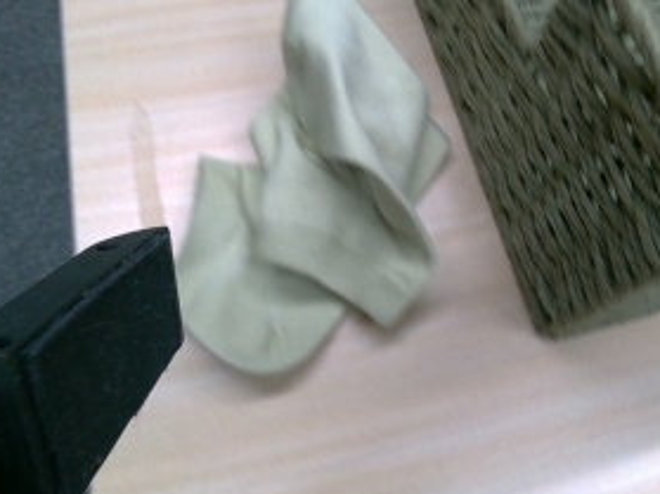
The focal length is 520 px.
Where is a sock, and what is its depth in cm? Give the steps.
Position in the image: (330, 221)
Opposite edges: (246, 370), (393, 47)
Size in the image = √((393 - 246)² + (370 - 47)²) = 355 px
Actual size ≈ 15.1 cm
Depth = focal length × actual size / size in the image = 520 × 15.1 / 355 = 22.1 cm
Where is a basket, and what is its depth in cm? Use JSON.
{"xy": [552, 164], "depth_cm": 17.9}
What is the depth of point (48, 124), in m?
0.926
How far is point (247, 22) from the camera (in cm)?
26.3
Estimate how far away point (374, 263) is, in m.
0.222
